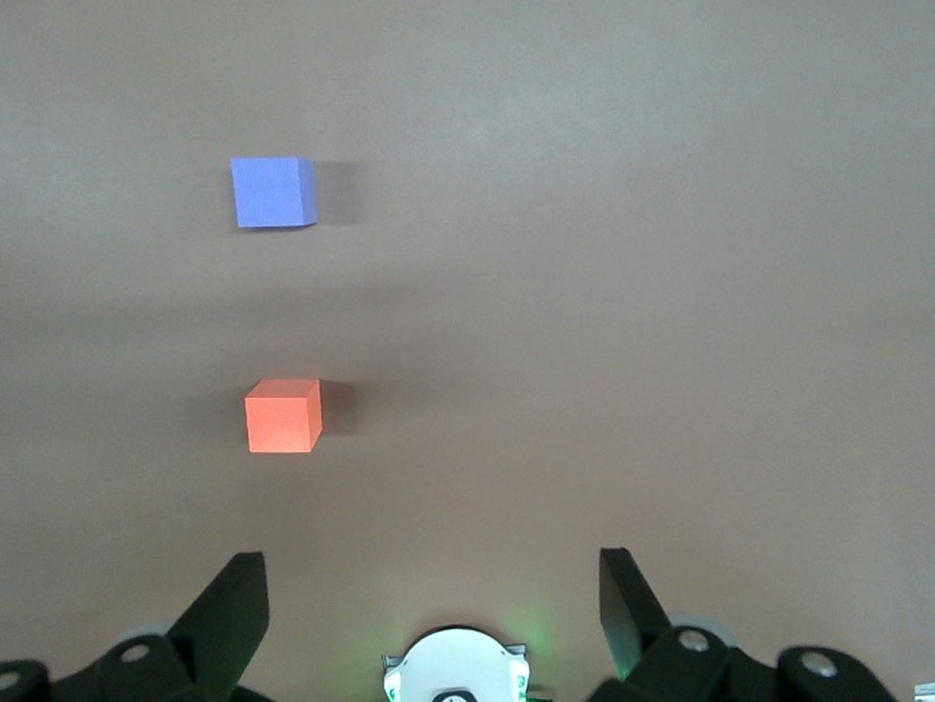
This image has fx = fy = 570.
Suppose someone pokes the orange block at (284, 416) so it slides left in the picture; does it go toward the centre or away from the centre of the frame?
away from the centre
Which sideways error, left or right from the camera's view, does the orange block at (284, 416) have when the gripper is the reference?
left
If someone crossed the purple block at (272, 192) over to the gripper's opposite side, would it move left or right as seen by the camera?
right
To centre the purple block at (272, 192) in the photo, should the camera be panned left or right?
left
